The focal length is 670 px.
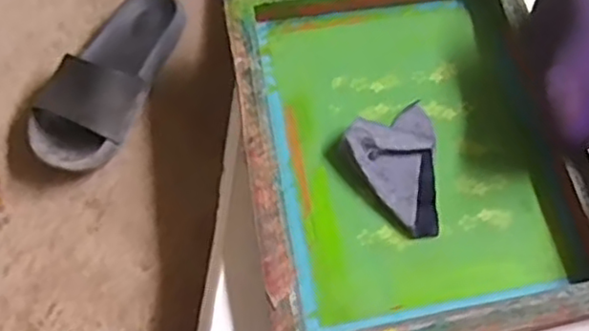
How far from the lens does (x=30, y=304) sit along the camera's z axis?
0.77 metres

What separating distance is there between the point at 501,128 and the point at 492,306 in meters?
0.21

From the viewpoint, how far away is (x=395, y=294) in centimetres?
67.0

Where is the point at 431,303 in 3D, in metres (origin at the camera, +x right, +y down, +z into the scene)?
(0.137, 0.139, 0.661)

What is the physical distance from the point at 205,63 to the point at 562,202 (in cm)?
48.0

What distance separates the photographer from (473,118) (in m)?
0.74

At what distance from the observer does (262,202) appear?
67.8cm

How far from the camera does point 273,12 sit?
31.89 inches

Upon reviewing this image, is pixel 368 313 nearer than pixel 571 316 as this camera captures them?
No

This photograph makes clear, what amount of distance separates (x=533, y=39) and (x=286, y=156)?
1.031ft

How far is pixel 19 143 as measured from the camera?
861 mm

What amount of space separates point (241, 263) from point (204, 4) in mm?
400

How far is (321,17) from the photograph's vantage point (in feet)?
2.70

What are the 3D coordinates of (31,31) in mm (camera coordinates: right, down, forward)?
(-335, -175, 928)

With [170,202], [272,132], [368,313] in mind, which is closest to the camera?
[368,313]

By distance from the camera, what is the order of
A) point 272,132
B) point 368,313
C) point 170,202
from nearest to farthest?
point 368,313 < point 272,132 < point 170,202

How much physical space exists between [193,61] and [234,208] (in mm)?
261

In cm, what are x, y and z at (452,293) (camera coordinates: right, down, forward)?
(16.0, 13.0, 66.3)

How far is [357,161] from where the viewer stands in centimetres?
71.2

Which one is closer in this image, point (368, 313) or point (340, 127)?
point (368, 313)

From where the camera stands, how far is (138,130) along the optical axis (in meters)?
0.85

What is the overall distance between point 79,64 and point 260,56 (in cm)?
21.7

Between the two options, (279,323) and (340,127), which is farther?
(340,127)
